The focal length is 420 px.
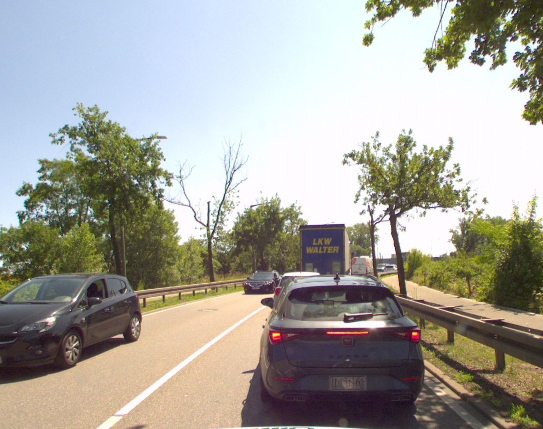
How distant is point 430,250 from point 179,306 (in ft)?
81.0

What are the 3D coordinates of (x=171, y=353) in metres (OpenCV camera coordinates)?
(-1.84, 2.53, 7.57)

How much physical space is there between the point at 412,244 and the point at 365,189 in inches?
859

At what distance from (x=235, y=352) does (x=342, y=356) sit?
167 inches

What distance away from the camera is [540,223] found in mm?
12786

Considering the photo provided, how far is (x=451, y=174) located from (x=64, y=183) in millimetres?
38840

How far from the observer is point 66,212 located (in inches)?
1565

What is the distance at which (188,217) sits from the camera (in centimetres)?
2783

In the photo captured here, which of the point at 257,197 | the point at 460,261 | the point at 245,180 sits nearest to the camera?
the point at 460,261

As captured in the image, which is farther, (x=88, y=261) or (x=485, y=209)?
(x=88, y=261)

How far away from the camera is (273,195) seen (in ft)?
129

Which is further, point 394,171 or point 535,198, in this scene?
point 394,171

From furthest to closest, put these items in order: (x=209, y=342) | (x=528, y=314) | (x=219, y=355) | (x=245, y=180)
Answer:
1. (x=245, y=180)
2. (x=528, y=314)
3. (x=209, y=342)
4. (x=219, y=355)

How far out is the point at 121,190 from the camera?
1732cm

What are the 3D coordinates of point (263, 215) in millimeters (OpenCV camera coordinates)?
(-795, 197, 41298)

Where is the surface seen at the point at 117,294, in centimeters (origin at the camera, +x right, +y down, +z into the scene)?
(-339, 175, 920)

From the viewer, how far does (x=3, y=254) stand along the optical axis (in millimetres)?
31840

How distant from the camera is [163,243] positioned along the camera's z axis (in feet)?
96.0

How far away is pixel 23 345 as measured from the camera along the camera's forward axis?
6.41 m

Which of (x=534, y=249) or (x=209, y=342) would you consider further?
(x=534, y=249)

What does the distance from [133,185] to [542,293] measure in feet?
46.3

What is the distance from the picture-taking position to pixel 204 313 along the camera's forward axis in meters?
14.6

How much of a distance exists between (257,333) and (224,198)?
64.7ft
